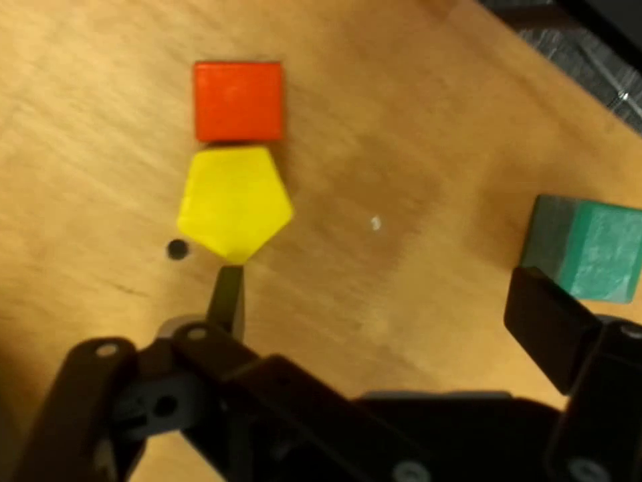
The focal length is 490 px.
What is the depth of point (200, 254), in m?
0.208
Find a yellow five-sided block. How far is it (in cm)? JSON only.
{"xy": [234, 205], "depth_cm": 16.5}
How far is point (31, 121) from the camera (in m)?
0.189
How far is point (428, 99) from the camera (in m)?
0.209
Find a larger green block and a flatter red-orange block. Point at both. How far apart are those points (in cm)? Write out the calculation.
Larger green block: pixel (608, 250), depth ≈ 20.3 cm
Flatter red-orange block: pixel (239, 101), depth ≈ 18.1 cm
Difference in the image plane ≈ 16.0 cm
Depth difference = 20.3 - 18.1 = 2.2 cm
Total distance = sqrt(difference in the image plane^2 + depth difference^2) = sqrt(16.0^2 + 2.2^2) = 16.2 cm
